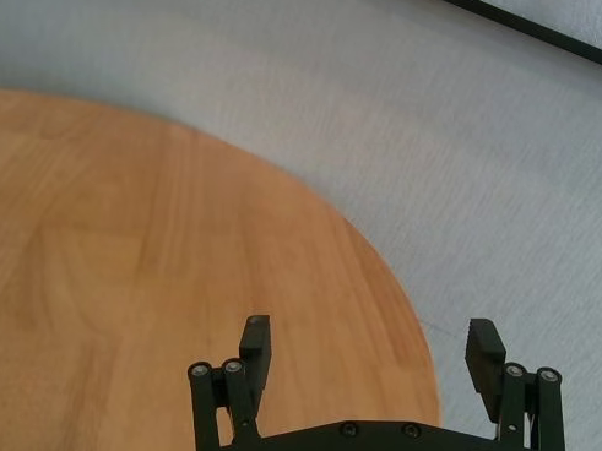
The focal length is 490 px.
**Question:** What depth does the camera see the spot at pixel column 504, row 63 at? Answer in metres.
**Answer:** Around 0.452 metres.

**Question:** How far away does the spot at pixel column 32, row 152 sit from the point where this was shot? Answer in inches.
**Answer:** Roughly 17.9 inches from the viewpoint.

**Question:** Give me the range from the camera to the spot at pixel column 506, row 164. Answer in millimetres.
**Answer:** About 493 millimetres.

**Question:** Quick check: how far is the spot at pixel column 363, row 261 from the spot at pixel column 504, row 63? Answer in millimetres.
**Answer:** ~238 millimetres

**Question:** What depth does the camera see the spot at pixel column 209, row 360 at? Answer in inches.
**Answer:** The camera is 12.6 inches from the spot at pixel column 209, row 360.

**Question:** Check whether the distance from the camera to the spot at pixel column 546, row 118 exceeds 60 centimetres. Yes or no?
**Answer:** no

